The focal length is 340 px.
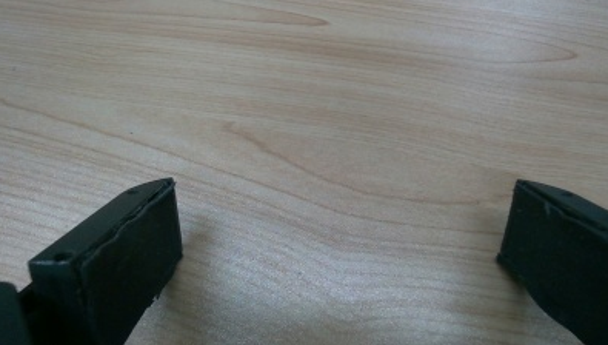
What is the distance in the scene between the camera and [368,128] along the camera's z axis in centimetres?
11.5

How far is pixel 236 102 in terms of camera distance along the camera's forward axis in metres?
0.12

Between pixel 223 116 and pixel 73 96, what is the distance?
59mm

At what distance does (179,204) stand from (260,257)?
0.103 ft

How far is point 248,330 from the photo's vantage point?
0.290ft

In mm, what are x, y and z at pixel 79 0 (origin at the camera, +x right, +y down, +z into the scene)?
(-101, -77, 150)

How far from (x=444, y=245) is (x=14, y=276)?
0.12 m

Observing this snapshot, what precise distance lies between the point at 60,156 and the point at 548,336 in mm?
157

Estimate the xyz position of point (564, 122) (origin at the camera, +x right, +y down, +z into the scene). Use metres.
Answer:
(0.091, -0.017, 0.114)

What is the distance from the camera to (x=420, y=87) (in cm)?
12.2

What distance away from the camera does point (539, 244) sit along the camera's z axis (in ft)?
0.24

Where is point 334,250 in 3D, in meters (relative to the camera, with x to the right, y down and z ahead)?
(0.009, 0.023, 0.097)

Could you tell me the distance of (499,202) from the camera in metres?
0.10

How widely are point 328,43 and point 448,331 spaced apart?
0.354ft

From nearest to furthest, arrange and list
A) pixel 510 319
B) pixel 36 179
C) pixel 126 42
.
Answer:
1. pixel 510 319
2. pixel 36 179
3. pixel 126 42

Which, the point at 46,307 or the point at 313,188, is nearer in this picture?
the point at 46,307

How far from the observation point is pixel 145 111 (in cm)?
12.2

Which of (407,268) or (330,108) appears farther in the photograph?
(330,108)

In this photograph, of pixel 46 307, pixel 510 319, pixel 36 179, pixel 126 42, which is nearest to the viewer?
pixel 46 307

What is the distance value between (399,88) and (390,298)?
0.241 ft

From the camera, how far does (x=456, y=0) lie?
0.467 ft

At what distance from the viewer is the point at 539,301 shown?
0.07 m

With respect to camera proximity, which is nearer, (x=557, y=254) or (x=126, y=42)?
(x=557, y=254)
